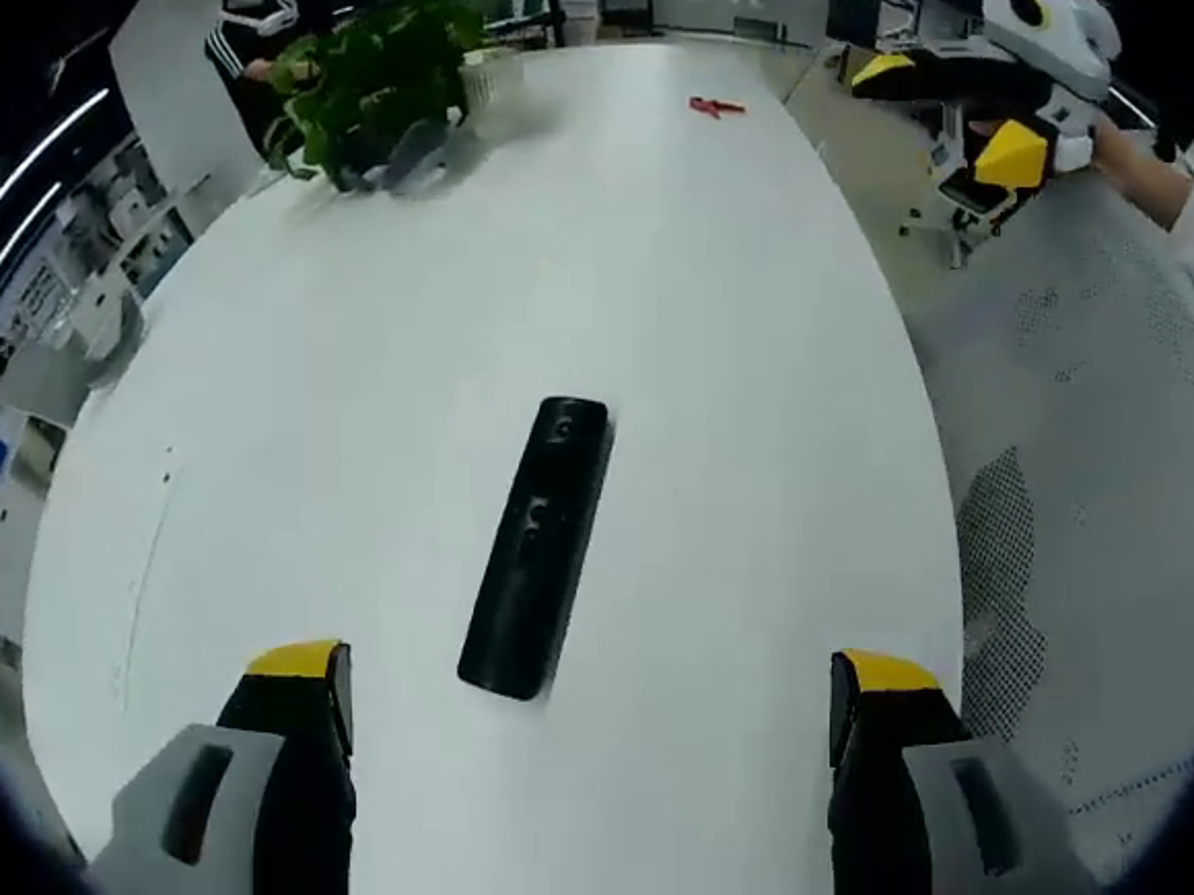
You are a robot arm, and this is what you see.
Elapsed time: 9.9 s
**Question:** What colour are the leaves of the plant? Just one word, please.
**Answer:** Green

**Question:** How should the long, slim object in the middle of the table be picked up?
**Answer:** Gently, by its long sides

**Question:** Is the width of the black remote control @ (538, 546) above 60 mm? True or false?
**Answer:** False.

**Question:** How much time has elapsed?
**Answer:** The elapsed time is 9.9 s.

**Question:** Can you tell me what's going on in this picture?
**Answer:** A gripper with two yellow-tipped fingers is held over a white table with a slim dark handheld device on it, with a leafy plant and a small red object farther back.

